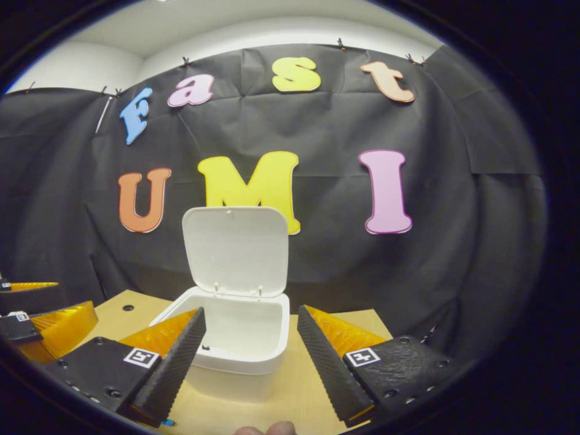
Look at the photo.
pixel [115, 248] distance to camera = 63.2 cm
depth reading for pixel [238, 357] = 17.5 cm
lens-to-pixel [262, 361] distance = 17.1 cm
depth of pixel [255, 98] = 62.4 cm
